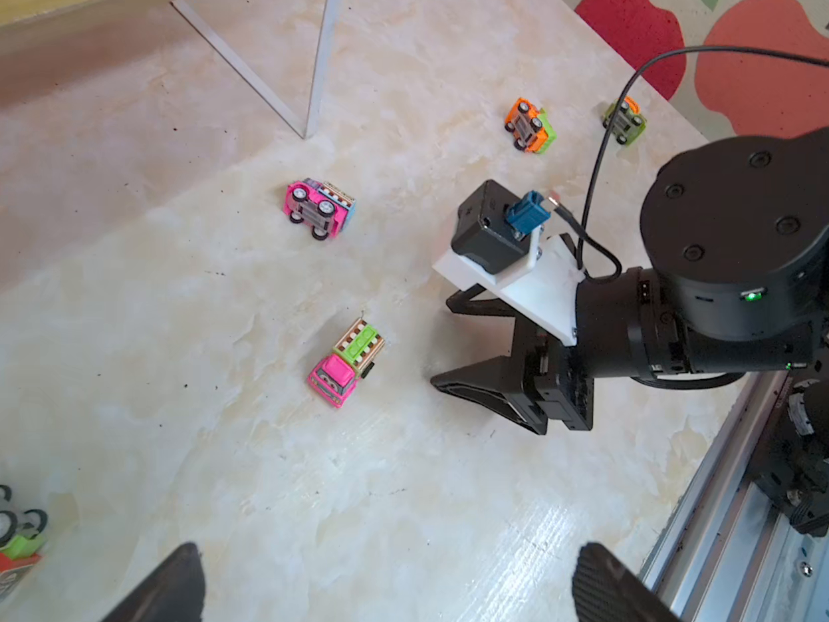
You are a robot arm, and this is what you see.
Measured from the fingertips, the pink-cabbed toy truck at column 319, row 205 is 277 millimetres away.
